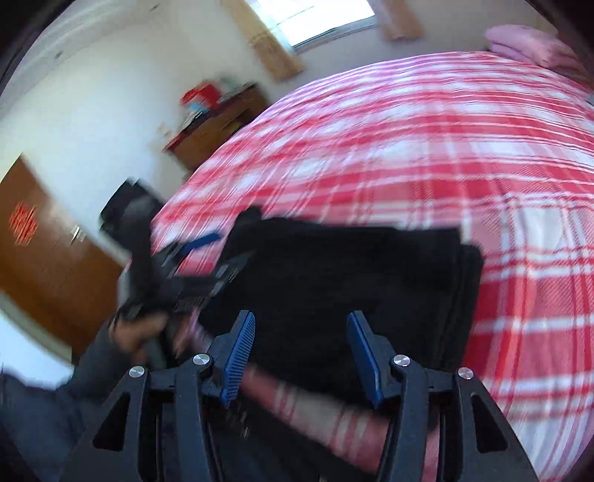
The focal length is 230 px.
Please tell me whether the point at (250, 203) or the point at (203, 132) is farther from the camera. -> The point at (203, 132)
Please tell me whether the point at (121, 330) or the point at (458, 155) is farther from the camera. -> The point at (458, 155)
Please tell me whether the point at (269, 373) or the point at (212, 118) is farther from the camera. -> The point at (212, 118)
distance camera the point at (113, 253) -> 68 inches
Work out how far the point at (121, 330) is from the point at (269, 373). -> 7 inches
